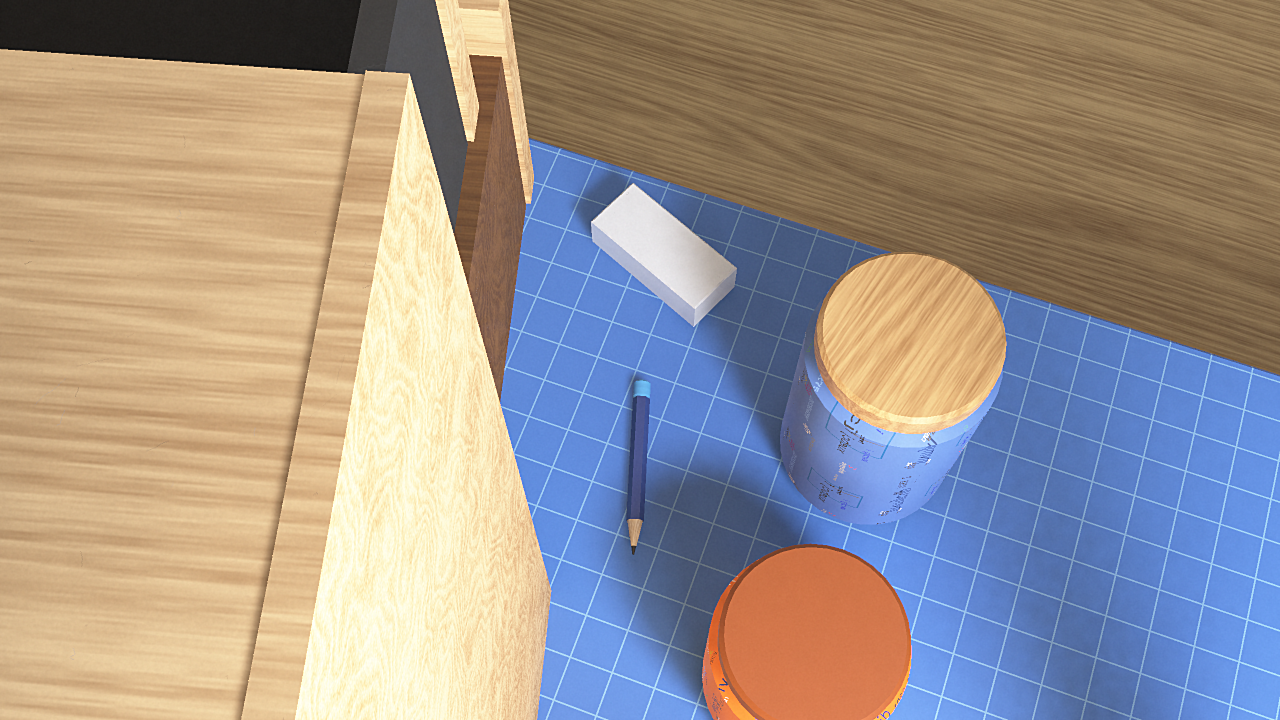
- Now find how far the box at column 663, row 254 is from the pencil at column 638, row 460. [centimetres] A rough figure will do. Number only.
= 10
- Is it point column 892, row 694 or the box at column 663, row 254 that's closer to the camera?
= point column 892, row 694
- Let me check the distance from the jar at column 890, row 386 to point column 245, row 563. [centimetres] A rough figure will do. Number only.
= 35
